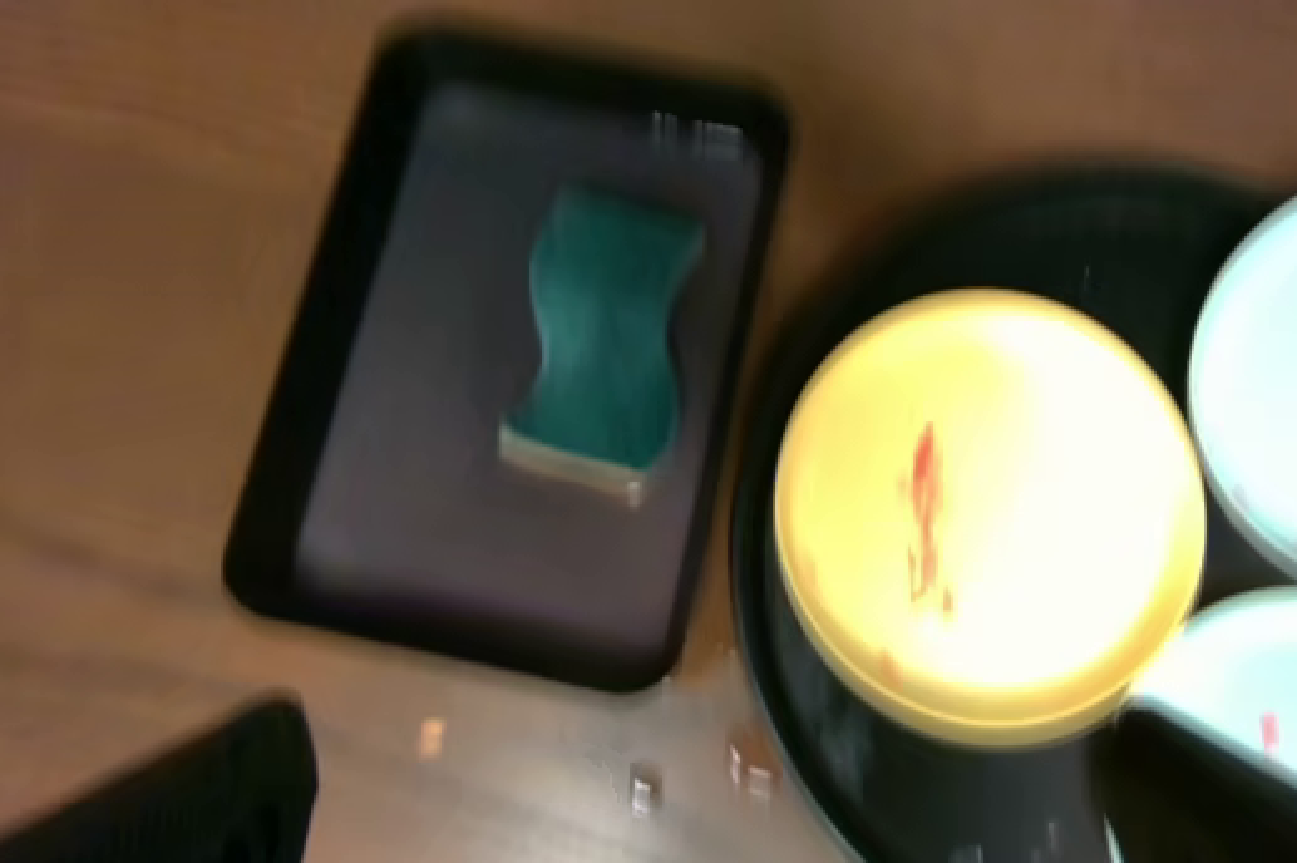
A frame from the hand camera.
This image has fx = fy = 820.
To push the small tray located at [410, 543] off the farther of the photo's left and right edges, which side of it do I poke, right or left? left
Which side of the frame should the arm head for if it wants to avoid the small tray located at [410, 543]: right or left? right
